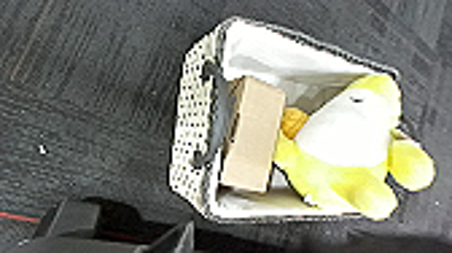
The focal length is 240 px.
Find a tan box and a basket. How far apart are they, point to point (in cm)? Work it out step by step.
Tan box: at (251, 143), depth ~ 36.1 cm
Basket: at (251, 47), depth ~ 39.4 cm
Difference in the image plane ~ 15.7 cm
Depth difference = 39.4 - 36.1 = 3.3 cm
Total distance = sqrt(difference in the image plane**2 + depth difference**2) = sqrt(15.7**2 + 3.3**2) = 16.0 cm
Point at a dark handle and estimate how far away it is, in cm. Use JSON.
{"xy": [224, 100], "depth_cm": 27.5}
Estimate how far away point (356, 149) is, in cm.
35.2
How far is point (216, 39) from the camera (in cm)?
33.4
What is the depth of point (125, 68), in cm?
42.5
